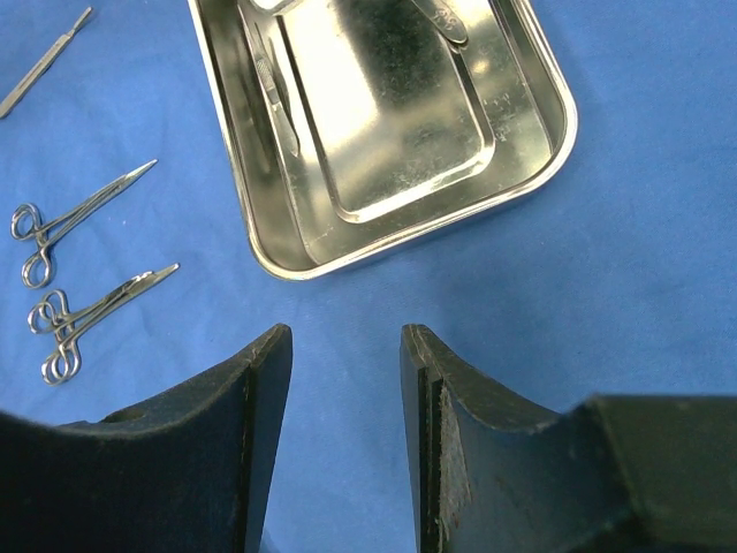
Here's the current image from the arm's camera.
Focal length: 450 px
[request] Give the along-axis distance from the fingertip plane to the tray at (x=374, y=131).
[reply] 14.5 cm
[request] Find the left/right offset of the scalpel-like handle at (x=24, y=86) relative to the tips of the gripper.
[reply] Left 27.2 cm
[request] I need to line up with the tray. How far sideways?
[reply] Right 1.4 cm
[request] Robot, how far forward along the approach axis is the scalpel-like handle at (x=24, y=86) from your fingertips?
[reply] 28.2 cm
